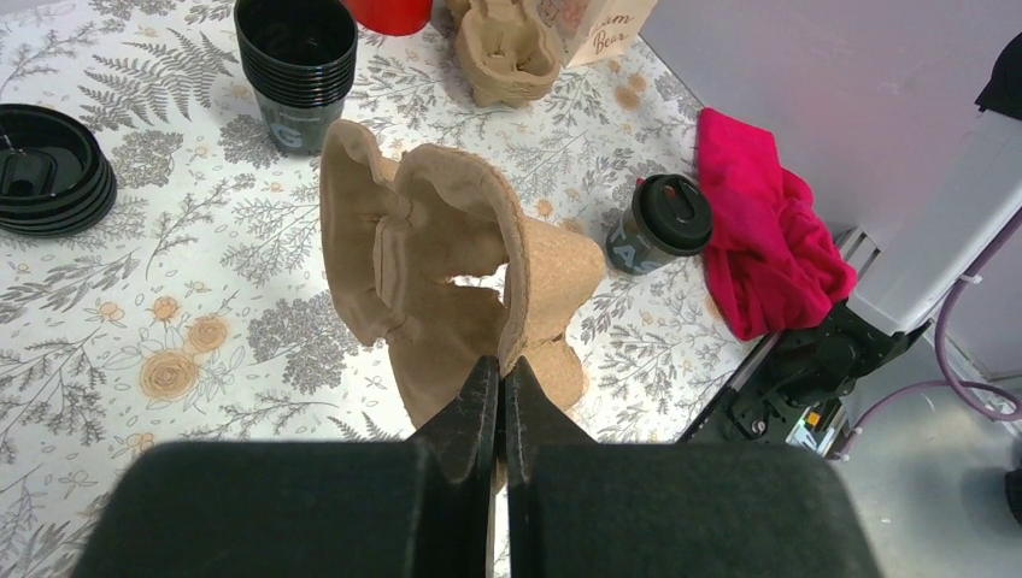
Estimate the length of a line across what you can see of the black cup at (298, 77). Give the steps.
True size: about 8.0 cm
Opposite edges: (247, 77), (353, 77)
Apparent size = 353 - 247 = 106 px
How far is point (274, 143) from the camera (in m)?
0.503
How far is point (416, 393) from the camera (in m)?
0.171
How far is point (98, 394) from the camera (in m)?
0.383
